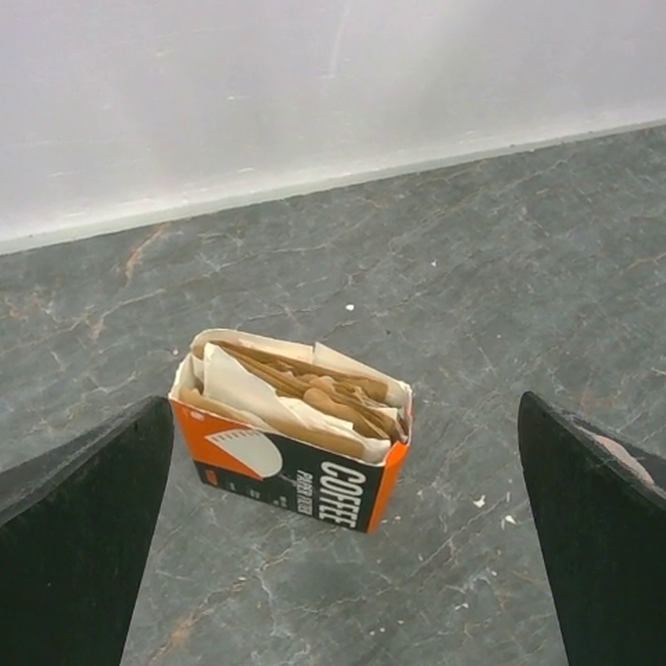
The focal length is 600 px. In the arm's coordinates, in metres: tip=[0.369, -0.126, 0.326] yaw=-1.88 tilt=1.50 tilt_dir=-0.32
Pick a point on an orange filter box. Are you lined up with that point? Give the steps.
Orange filter box: at (297, 451)
Where the gripper would land if lowered vertically: (323, 630)
Gap right in the picture ≈ -0.018 m
Gap up in the picture ≈ 0.076 m
Picture right, in the arm's axes = (cos(yaw), sin(yaw)) = (cos(-1.88), sin(-1.88)) = (-0.304, -0.953)
Picture up, in the arm's axes = (-sin(yaw), cos(yaw)) = (0.953, -0.304)
Move = gap right * picture right + gap up * picture up = -0.018 * (-0.304, -0.953) + 0.076 * (0.953, -0.304) = (0.078, -0.006) m
New position = tip + move = (0.369, -0.126) + (0.078, -0.006) = (0.447, -0.132) m
Length of the move = sqrt(0.078^2 + (-0.006)^2) = 0.078 m
Lined up (within 0.02 m)? 0.078 >= 0.02, so no
